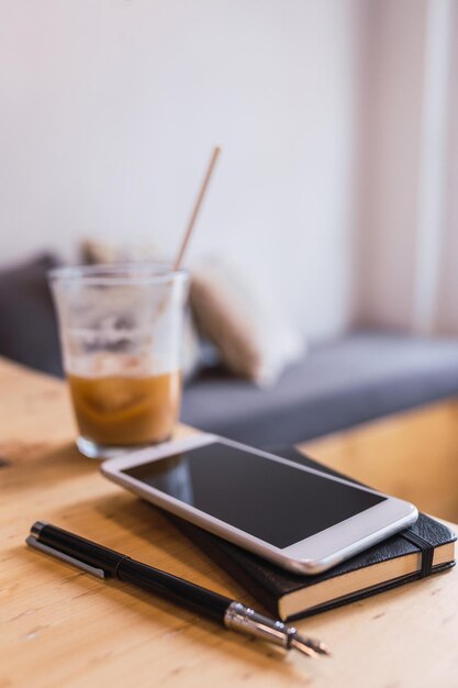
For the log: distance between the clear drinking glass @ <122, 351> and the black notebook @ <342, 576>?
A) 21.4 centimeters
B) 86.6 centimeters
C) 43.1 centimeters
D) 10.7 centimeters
A
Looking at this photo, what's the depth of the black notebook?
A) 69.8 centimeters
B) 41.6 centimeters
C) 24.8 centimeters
B
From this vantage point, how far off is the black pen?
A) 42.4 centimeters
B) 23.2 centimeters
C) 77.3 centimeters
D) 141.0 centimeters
A
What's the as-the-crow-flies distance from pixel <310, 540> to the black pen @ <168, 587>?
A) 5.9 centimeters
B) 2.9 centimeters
A
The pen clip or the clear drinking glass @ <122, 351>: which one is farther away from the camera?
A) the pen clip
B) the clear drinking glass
B
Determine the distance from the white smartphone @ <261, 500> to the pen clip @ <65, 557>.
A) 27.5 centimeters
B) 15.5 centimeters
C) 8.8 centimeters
C
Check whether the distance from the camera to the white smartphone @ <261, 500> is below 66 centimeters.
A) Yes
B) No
A
